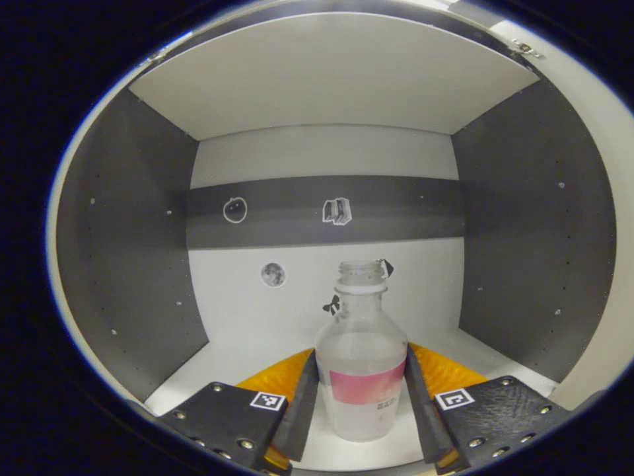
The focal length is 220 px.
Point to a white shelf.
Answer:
(327,73)

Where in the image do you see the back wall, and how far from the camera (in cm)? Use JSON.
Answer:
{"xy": [317, 302], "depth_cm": 32.4}

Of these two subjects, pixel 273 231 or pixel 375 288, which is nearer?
pixel 375 288

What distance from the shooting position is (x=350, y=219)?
12.68 inches

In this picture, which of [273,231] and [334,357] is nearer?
[334,357]

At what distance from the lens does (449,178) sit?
322mm

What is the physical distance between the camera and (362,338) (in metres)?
0.117

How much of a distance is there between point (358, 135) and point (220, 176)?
0.248 meters

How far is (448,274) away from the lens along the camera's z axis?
325mm

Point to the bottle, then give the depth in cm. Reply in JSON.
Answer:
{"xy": [361, 370], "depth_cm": 10.7}

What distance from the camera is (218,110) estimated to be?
0.249m

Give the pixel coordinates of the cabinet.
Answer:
(129, 225)

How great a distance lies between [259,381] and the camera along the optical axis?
0.096 meters

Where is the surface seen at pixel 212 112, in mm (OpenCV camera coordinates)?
(-179, -223, 251)

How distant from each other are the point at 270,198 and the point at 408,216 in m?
0.226

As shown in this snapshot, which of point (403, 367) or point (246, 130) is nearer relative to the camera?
point (403, 367)

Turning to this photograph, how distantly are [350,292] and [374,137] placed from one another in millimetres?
317

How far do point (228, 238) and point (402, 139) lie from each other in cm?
35.7

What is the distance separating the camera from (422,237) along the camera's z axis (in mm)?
323

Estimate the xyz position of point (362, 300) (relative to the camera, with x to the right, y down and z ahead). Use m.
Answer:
(0.028, 0.045, 0.127)

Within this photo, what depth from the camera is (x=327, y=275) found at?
1.060 ft
